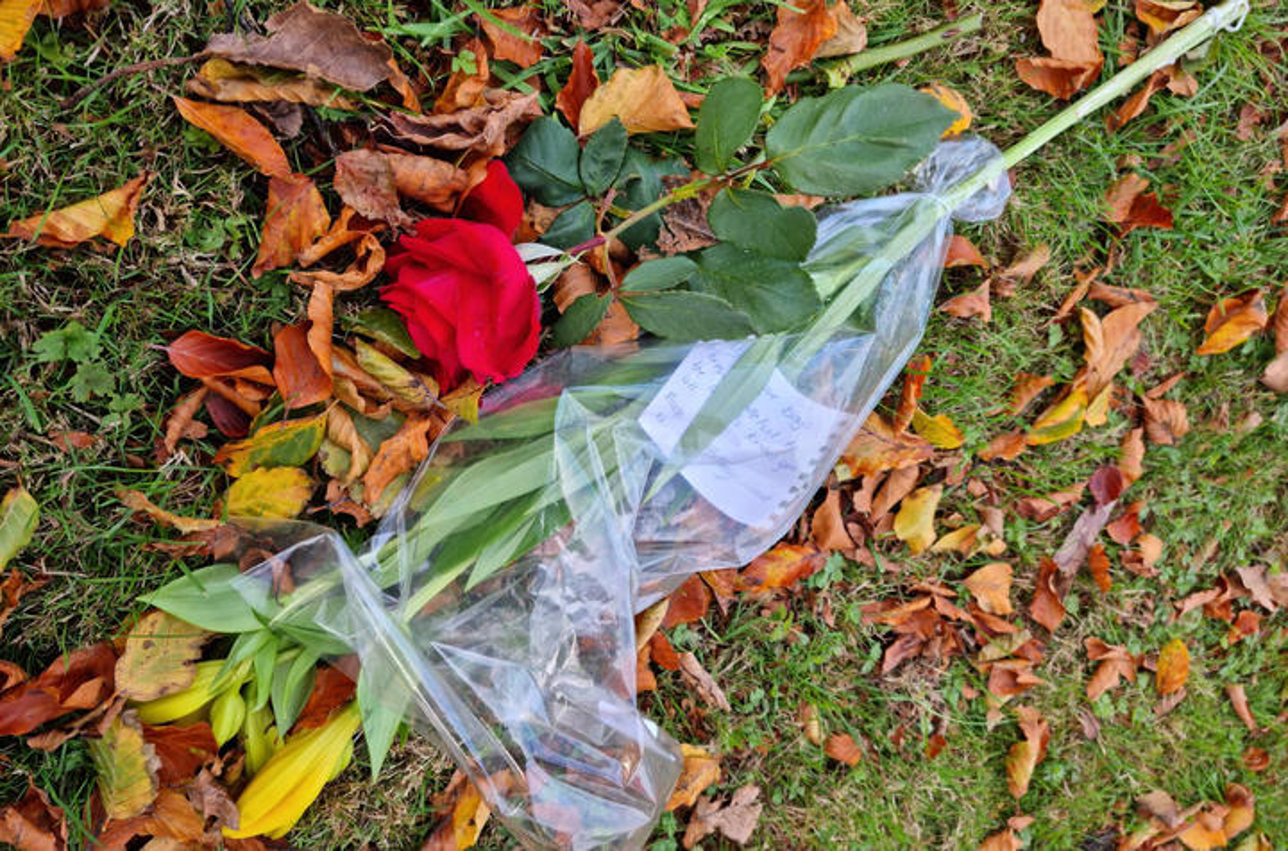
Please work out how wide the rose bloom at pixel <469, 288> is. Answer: 5.6 cm
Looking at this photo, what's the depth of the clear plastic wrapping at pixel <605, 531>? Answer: 47.2 cm
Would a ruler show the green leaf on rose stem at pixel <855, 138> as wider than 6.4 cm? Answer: no
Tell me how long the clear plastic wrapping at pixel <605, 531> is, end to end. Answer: 35.0 cm
